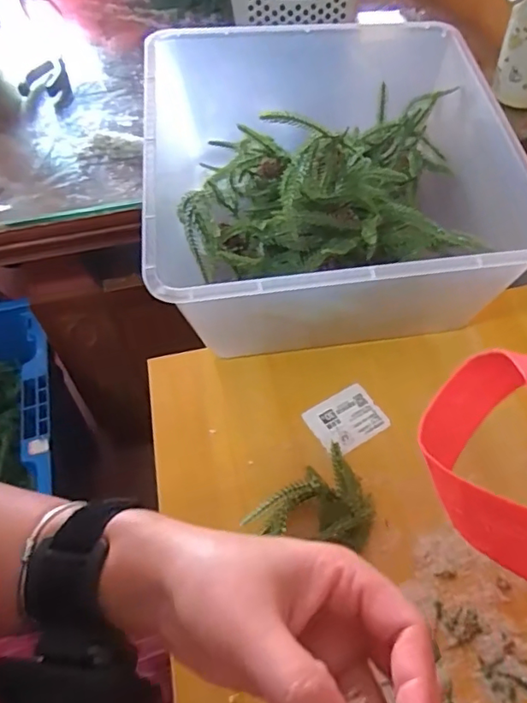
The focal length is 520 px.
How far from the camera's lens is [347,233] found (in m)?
0.443

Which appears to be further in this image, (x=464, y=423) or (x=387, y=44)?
(x=387, y=44)

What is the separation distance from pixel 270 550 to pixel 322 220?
0.285 meters

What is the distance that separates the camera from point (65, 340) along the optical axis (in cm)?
74.2

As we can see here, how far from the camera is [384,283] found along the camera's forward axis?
0.356m

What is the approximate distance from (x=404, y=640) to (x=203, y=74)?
0.514 meters

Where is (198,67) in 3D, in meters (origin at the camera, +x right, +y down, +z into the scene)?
(-0.062, -0.284, 0.510)

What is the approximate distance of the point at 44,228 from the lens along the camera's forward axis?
0.579m

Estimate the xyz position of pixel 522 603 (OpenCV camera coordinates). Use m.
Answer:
(0.171, 0.164, 0.340)

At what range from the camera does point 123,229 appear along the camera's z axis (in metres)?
0.607

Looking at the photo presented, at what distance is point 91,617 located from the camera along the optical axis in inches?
9.98

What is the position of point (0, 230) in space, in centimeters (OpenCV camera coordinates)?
(-27.1, -12.9, 57.1)

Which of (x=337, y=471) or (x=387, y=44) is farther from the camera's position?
(x=387, y=44)

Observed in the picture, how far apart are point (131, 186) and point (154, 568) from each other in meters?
0.456

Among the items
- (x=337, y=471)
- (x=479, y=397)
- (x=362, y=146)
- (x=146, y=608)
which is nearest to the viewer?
(x=479, y=397)

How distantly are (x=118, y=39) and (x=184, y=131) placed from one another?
47.8 cm

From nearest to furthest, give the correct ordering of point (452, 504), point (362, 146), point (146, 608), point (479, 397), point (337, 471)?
point (452, 504), point (479, 397), point (146, 608), point (337, 471), point (362, 146)

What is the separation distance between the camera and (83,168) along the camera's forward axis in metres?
0.616

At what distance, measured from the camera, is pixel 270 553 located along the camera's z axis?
223 mm

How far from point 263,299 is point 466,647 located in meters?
0.253

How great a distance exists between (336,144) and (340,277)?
160 millimetres

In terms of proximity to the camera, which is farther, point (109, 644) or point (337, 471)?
point (337, 471)

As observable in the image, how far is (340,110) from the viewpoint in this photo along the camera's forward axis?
22.46 inches
